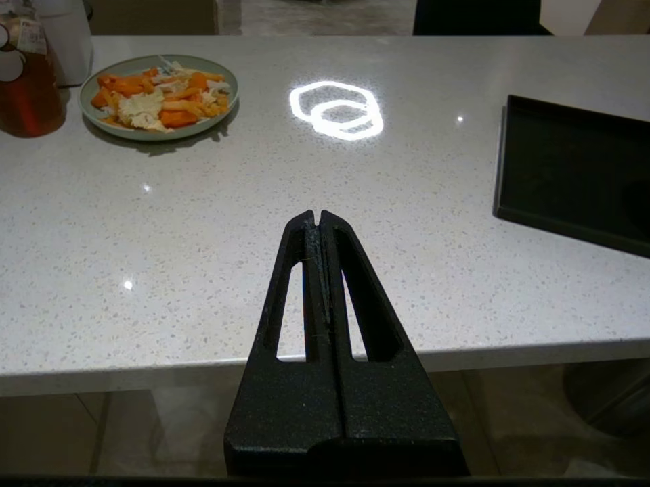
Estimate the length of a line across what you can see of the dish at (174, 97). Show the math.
Physical size ≈ 20.2 cm
Endpoints: (79, 97), (236, 97)
Size in the image = 236 - 79 = 157 px
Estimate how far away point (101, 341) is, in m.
0.354
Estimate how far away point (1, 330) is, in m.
0.359
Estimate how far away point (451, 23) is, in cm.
131.8
